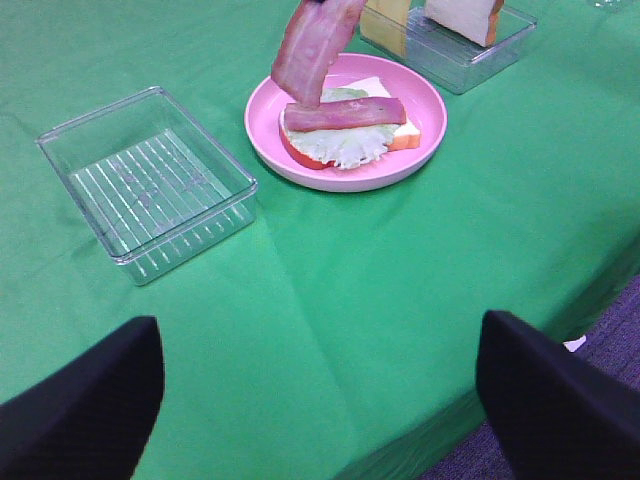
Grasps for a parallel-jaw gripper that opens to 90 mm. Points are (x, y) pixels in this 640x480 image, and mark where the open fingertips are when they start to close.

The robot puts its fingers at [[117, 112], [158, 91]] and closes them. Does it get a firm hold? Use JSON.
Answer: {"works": false, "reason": "misses"}

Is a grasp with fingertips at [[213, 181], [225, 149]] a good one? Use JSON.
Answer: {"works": false, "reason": "off_balance"}

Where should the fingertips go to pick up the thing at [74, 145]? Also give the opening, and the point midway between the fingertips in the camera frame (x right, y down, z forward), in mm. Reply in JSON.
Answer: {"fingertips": [[198, 175], [239, 154]], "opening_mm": 46, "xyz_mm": [-98, -53, 489]}

